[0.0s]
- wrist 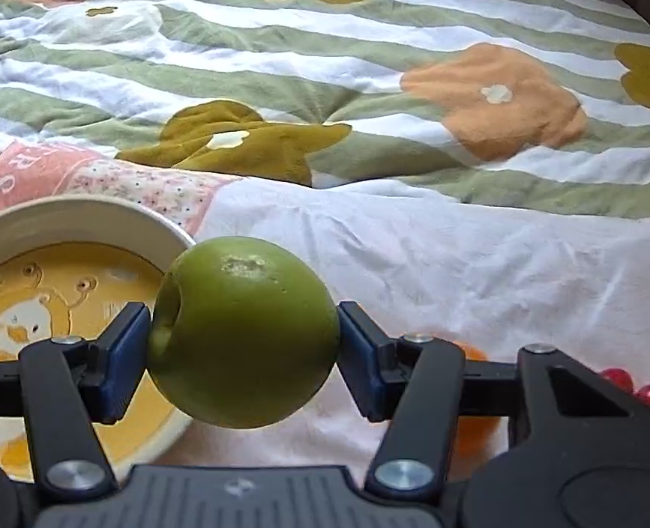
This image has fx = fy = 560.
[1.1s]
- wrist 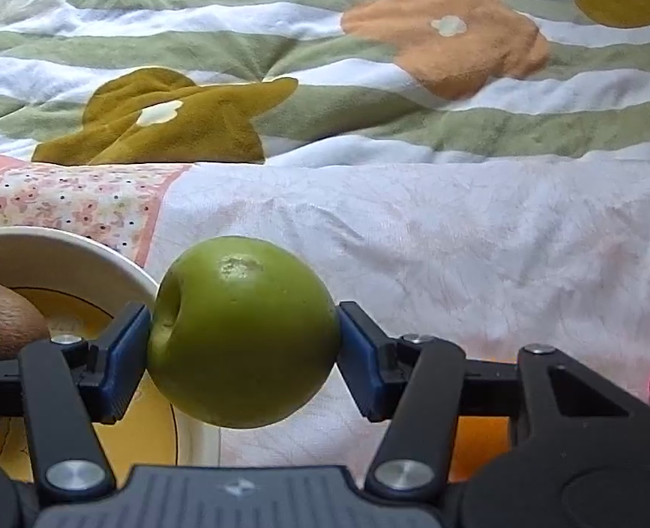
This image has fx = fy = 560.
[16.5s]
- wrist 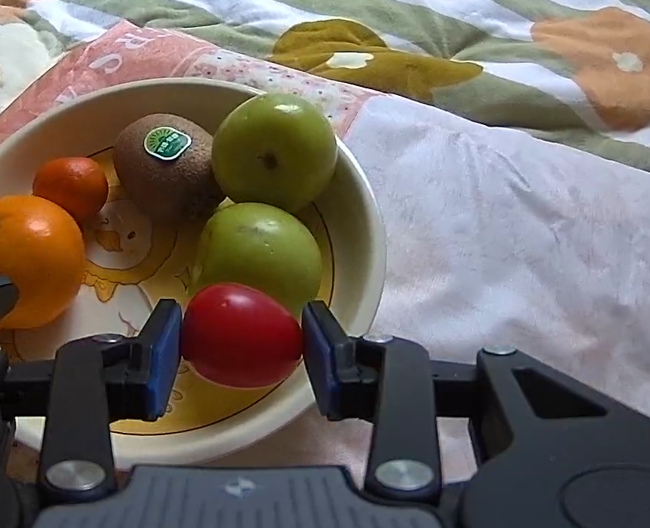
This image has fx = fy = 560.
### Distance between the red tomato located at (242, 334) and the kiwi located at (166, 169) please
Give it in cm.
Best guess: 12.6 cm.

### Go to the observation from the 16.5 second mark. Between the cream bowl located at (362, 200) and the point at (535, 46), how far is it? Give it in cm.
I'd say 56.3 cm.

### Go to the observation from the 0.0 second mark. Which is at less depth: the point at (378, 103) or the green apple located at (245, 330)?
The green apple located at (245, 330), by the look of it.

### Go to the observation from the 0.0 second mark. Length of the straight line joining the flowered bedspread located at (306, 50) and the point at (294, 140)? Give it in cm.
Roughly 23.9 cm.

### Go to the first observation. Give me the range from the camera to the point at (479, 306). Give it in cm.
Roughly 33.3 cm.

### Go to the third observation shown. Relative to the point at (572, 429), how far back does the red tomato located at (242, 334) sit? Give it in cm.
The red tomato located at (242, 334) is farther by 6.5 cm.

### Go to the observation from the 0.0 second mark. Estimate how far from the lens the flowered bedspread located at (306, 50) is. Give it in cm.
Close to 83.6 cm.

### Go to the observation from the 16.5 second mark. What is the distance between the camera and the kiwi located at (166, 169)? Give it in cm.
About 23.5 cm.

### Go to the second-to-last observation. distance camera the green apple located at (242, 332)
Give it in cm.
About 11.5 cm.

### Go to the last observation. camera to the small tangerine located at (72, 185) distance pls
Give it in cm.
It's about 23.4 cm away.

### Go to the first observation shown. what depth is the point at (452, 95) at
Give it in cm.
It's 77.4 cm away.

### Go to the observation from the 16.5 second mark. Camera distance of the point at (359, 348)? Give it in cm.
About 11.1 cm from the camera.

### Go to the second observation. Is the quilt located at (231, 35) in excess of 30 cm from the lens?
Yes

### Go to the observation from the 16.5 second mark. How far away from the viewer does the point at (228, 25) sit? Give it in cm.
Around 67.4 cm.

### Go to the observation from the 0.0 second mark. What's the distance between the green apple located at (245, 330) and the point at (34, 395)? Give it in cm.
4.8 cm

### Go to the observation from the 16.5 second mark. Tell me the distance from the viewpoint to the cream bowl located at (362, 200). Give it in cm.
Somewhere near 23.8 cm.

